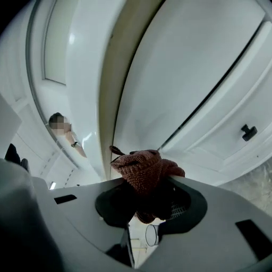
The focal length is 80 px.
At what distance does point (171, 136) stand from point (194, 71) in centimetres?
9.3

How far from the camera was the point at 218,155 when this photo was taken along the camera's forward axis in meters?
0.115

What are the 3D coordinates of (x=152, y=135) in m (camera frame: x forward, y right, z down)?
(0.125, 0.026, -0.001)

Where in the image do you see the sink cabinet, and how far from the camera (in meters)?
[206,90], 0.058 meters

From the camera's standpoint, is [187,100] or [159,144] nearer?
[187,100]

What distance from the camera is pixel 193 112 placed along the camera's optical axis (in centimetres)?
8.2

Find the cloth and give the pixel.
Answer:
[144, 171]

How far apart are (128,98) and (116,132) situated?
0.070 m

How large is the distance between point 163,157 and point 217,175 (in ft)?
0.749

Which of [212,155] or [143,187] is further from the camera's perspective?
[212,155]

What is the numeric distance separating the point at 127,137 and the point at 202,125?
121 millimetres

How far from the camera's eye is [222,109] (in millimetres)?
61

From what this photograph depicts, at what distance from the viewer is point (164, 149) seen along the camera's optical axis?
0.143 metres

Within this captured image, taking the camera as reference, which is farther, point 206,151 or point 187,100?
point 206,151

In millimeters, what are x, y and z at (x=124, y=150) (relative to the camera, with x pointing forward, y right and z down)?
(179, -26, 32)

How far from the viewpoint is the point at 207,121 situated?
8.1 centimetres

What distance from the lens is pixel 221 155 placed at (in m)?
0.112

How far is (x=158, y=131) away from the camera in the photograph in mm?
117

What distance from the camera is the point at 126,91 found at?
0.321 ft
